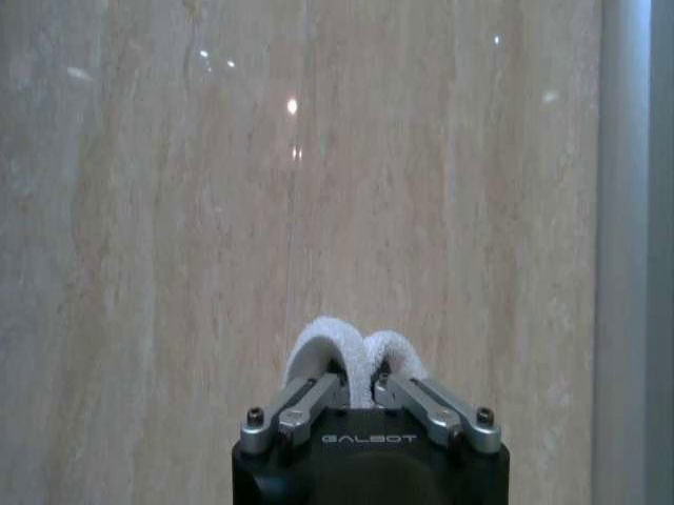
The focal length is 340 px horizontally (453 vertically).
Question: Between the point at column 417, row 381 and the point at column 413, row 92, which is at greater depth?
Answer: The point at column 413, row 92

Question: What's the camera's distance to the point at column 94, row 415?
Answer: Roughly 23.0 centimeters

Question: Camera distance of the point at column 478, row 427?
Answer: Roughly 11.6 centimeters

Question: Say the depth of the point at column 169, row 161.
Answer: Roughly 24.2 centimeters

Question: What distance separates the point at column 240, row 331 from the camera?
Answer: Roughly 23.8 centimeters

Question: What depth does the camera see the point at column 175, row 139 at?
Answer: Roughly 24.4 centimeters

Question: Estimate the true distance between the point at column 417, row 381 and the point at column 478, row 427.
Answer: Roughly 3.9 centimeters

